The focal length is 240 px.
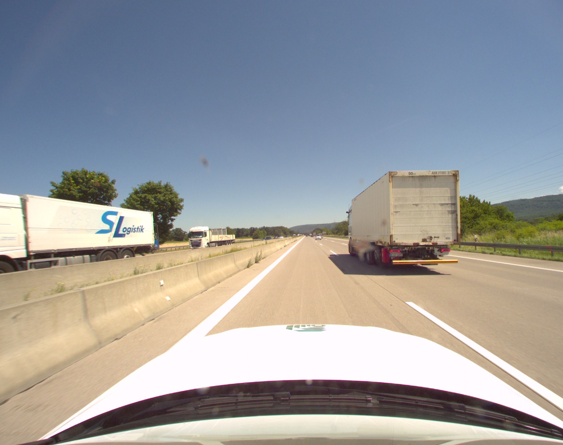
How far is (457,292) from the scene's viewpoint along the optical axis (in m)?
5.67

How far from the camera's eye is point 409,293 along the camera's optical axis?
5739 mm

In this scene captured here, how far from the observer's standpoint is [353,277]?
814cm

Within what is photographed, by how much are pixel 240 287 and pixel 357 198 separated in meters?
9.59

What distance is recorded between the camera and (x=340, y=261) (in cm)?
1304

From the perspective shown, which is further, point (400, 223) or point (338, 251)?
point (338, 251)

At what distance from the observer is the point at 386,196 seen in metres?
8.77

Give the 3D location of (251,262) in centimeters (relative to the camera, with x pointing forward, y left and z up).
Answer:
(1197, 142, -197)

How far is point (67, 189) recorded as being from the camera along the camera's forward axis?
89.5 ft

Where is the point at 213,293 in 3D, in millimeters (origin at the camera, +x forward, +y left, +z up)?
(6587, 1765, -1878)

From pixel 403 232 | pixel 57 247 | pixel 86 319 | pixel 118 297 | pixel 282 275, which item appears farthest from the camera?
pixel 57 247

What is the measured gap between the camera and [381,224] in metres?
9.49

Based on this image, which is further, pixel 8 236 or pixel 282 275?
pixel 8 236

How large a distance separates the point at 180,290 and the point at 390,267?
7066mm

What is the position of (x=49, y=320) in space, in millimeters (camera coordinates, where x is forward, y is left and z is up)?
(3168, 2790, -1184)

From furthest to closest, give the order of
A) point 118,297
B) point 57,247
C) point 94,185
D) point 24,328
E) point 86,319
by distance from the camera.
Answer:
point 94,185 > point 57,247 > point 118,297 > point 86,319 > point 24,328

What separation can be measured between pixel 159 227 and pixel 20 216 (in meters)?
9.11

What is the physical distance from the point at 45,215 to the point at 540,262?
2278cm

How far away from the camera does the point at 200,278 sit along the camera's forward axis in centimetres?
723

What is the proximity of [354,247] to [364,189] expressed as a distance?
4535mm

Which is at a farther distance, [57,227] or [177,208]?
[177,208]

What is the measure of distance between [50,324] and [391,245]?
8.50 meters

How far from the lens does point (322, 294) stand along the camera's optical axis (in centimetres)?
593
